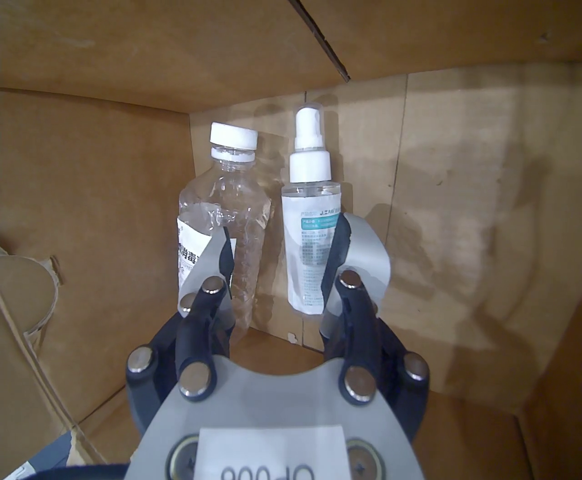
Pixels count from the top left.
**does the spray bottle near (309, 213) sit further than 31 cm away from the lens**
nope

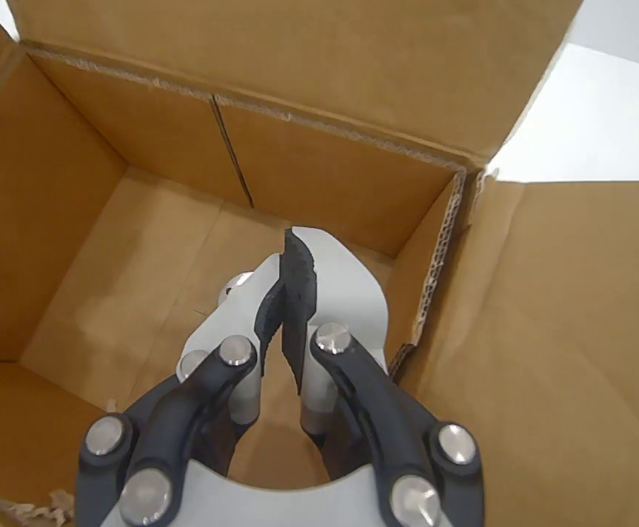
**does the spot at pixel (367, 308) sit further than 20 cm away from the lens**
nope

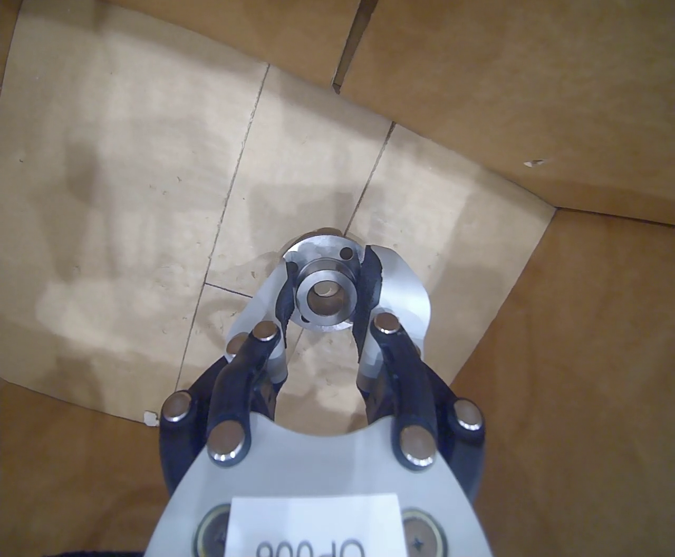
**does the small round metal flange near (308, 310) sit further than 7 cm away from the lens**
yep

